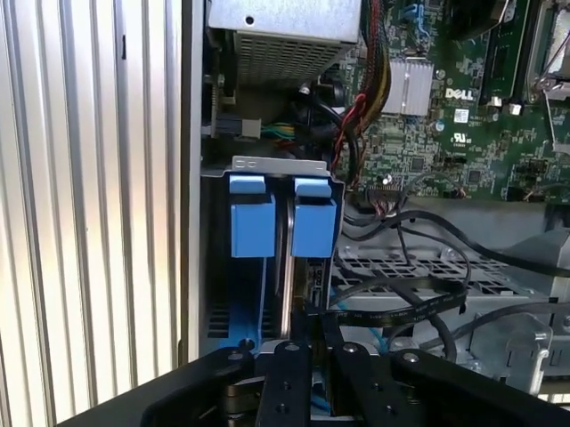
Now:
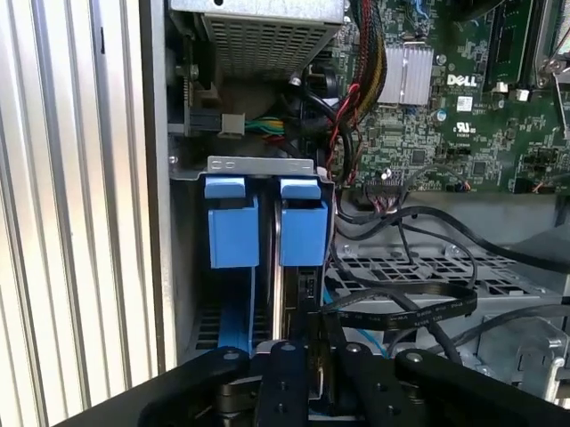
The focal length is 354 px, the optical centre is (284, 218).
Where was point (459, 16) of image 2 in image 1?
[457, 35]
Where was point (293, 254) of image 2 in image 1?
[304, 246]
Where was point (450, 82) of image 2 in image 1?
[448, 95]
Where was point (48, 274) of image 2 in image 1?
[62, 267]
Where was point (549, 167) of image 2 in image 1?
[540, 177]
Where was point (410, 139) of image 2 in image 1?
[410, 147]
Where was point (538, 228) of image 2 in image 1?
[528, 234]
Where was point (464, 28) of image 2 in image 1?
[462, 46]
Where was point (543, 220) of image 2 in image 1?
[533, 226]
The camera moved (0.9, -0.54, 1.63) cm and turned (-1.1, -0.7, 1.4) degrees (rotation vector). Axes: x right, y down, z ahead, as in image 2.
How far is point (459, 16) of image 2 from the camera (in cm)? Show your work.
In image 1: (457, 35)
Lens distortion: small
Corrected for the turn = (457, 35) rotated by (1.1, 0.7, -1.4) degrees = (460, 21)
Shift in y = 21 - 16 = 5 px, too small to triangulate
Depth by eye: about 25.1 cm
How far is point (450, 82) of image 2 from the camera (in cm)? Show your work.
In image 1: (448, 95)
Lens distortion: small
Corrected for the turn = (448, 95) rotated by (1.1, 0.7, -1.4) degrees = (451, 83)
Shift in x = 451 - 450 = 1 px, too small to triangulate
Depth by eye: about 28.4 cm
